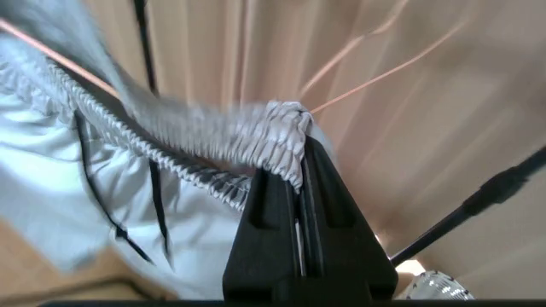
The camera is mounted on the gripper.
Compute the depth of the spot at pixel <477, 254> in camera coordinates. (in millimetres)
946
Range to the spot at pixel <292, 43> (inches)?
27.5
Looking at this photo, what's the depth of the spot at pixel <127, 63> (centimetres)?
106.0
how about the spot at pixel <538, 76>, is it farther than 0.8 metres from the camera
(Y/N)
N
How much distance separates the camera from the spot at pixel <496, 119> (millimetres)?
609
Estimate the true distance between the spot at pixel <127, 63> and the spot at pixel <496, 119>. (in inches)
46.5
